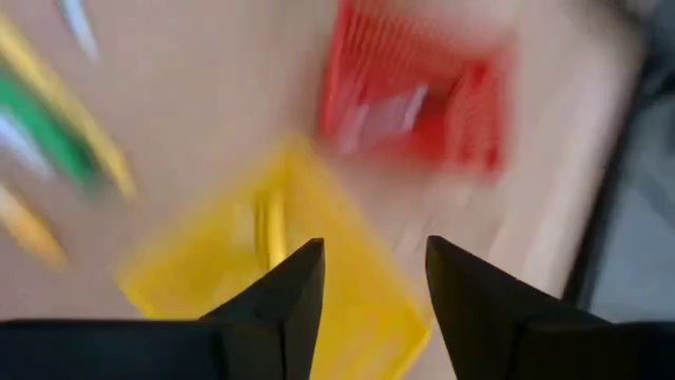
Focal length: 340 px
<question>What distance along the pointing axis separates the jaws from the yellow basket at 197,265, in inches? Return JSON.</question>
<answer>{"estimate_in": 3.8}</answer>
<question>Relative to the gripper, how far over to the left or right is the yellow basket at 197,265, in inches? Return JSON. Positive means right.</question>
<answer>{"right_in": -4.0}</answer>
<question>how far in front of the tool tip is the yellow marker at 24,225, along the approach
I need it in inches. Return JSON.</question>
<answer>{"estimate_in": 2.8}</answer>
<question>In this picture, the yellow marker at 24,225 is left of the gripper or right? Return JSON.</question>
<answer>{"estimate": "left"}</answer>
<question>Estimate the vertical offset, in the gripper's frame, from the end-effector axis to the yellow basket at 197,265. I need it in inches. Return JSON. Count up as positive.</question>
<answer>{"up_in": -2.7}</answer>
